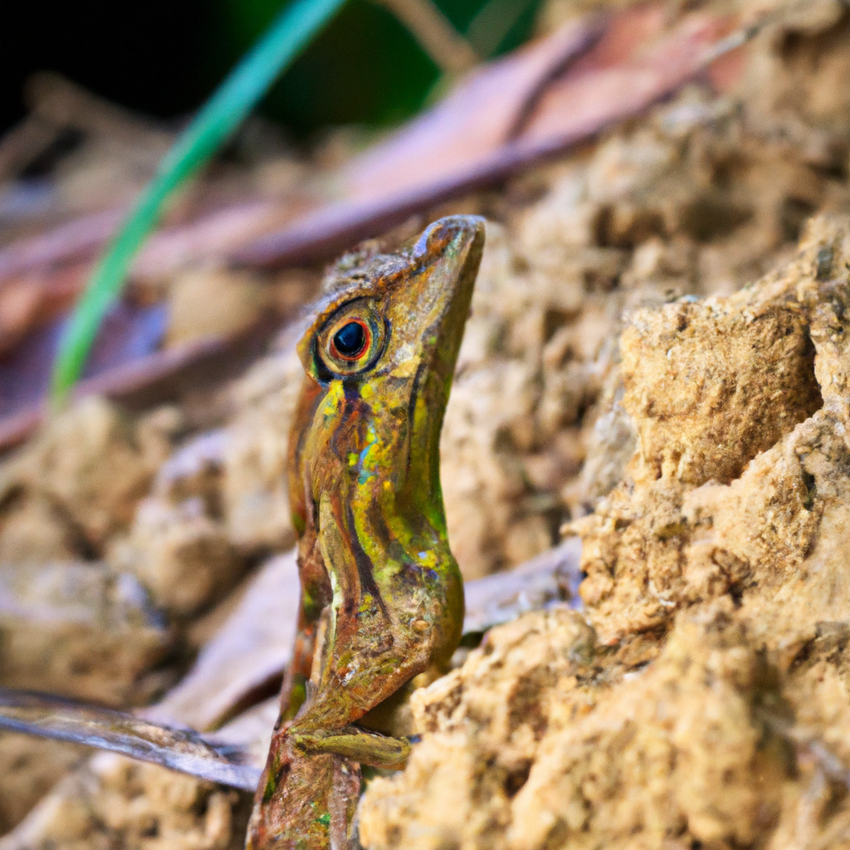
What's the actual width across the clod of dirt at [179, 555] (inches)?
0.4 in
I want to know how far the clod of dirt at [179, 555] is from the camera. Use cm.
9.3 cm
